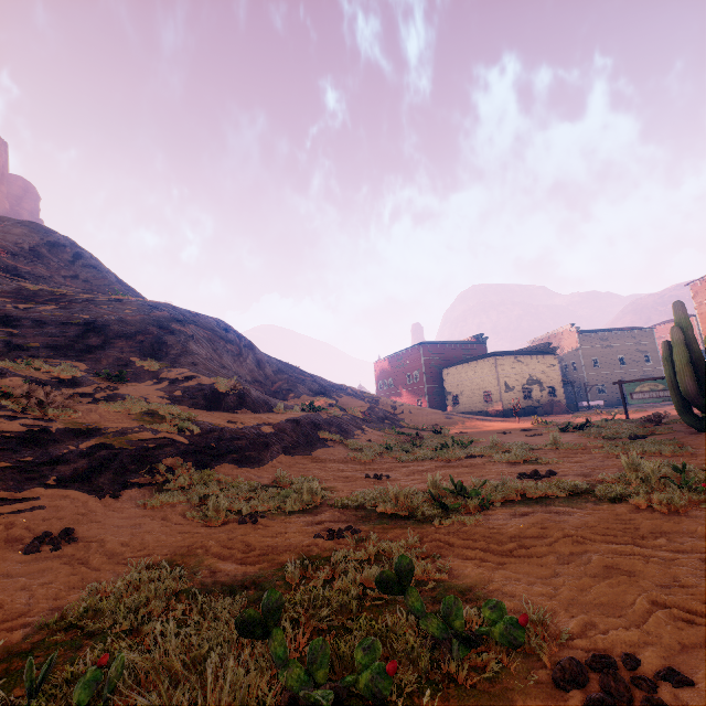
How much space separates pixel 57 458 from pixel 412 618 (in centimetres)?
720

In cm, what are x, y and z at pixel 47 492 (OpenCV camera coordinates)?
(-489, 224, 566)

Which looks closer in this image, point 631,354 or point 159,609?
point 159,609

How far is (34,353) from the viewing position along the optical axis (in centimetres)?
1259

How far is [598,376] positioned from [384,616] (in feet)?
201

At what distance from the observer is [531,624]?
2293mm

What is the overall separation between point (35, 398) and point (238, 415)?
548cm

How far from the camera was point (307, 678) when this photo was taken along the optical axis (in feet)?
5.79

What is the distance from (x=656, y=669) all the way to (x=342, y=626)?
5.86 feet

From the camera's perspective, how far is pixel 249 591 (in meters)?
3.09

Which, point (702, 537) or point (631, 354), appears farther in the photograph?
point (631, 354)

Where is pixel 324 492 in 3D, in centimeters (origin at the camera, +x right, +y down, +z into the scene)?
(-53, 265, 670)

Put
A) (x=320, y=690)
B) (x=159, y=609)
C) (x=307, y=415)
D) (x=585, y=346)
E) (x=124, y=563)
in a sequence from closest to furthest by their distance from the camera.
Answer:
(x=320, y=690)
(x=159, y=609)
(x=124, y=563)
(x=307, y=415)
(x=585, y=346)

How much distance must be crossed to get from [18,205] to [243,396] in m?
91.3

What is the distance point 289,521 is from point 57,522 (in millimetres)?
3200

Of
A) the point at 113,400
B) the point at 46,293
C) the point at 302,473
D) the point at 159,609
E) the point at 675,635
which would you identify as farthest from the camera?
the point at 46,293

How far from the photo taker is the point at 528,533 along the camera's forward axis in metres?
3.95

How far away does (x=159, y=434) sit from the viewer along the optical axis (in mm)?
8586

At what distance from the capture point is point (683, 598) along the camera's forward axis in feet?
8.02

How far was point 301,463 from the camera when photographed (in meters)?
9.95

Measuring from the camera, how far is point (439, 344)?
52.0m

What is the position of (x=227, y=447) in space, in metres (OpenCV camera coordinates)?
(-3.30, 2.49, 9.31)
